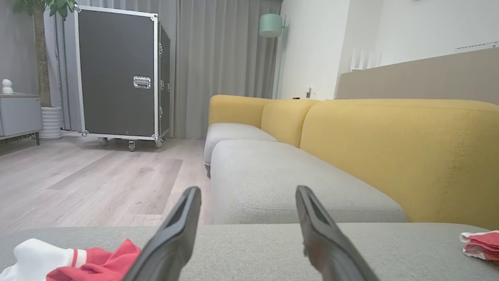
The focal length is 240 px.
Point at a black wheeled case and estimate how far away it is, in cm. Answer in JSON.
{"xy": [119, 74], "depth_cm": 224.9}
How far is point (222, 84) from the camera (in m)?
3.474
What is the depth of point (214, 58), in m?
3.369
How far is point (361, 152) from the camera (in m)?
1.052
